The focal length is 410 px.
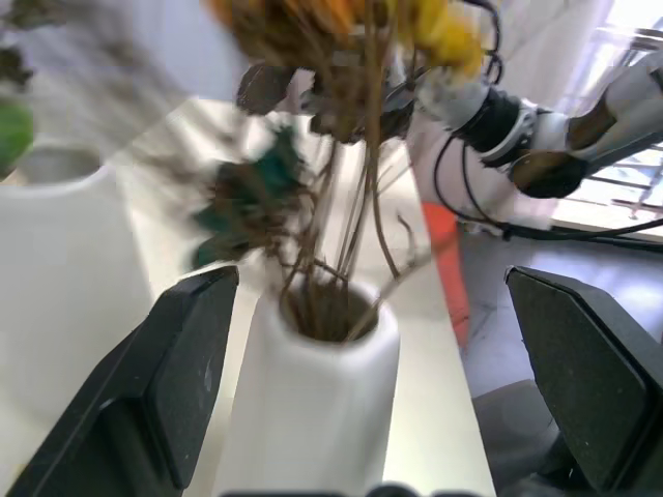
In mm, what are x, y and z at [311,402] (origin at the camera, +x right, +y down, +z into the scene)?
(-6, 43, 114)

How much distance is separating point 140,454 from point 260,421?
0.217ft

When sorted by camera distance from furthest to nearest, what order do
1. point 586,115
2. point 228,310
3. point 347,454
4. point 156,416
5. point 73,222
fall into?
point 586,115, point 73,222, point 347,454, point 228,310, point 156,416

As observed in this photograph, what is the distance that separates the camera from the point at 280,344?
11.2cm

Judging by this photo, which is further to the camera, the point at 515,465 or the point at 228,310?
the point at 515,465

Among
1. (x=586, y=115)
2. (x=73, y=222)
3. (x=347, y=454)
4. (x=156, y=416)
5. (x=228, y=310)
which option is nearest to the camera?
(x=156, y=416)

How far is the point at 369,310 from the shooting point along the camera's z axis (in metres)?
0.129

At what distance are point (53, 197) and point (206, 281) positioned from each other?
0.394ft

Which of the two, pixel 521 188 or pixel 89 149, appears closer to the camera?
pixel 89 149

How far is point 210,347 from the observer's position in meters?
0.082

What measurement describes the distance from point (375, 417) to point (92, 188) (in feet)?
0.494

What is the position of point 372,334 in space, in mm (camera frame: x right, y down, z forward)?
(12, 24, 119)

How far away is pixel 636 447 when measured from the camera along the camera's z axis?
0.201 feet

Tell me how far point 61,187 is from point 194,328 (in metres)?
0.133

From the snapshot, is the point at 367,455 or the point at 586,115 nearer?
the point at 367,455

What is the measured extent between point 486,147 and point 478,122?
0.104 ft

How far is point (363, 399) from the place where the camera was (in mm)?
118

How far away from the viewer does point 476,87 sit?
0.344 metres

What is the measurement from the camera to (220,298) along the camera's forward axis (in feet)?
0.295

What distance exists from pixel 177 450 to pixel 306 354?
49 millimetres

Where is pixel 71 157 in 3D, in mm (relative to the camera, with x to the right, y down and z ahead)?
(-127, -46, 196)

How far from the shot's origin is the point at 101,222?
7.21 inches

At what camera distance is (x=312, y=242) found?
0.424 ft
